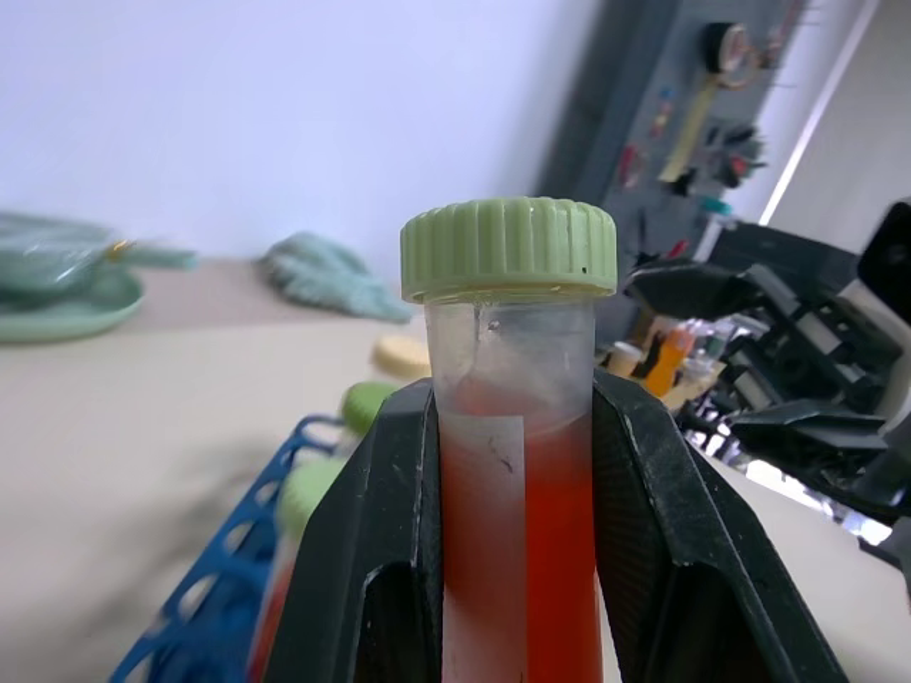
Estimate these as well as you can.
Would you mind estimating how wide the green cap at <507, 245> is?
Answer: Somewhere near 1.2 cm.
